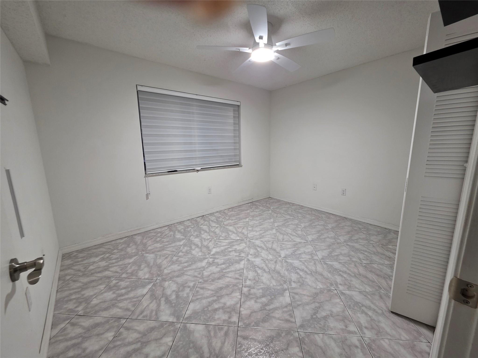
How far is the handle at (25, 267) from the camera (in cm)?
49.4
